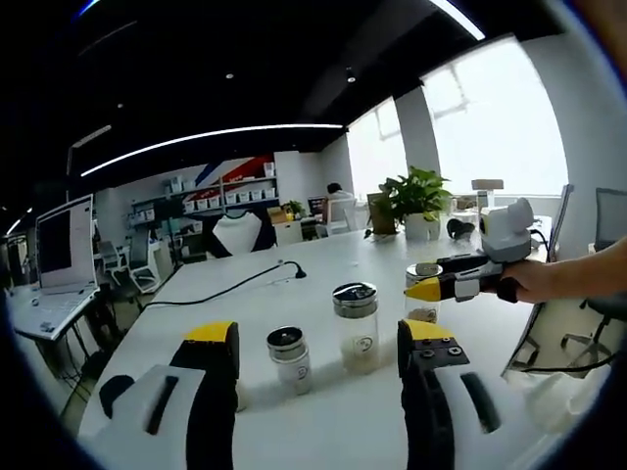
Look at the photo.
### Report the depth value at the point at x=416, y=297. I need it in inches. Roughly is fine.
9 inches

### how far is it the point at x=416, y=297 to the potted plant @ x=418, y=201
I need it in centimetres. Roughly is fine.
77 centimetres

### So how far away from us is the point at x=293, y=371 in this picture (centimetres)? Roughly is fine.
19 centimetres

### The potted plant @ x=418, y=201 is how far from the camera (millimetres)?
874 millimetres

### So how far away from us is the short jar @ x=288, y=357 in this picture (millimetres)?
191 millimetres

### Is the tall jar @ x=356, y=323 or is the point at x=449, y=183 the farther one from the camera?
the point at x=449, y=183

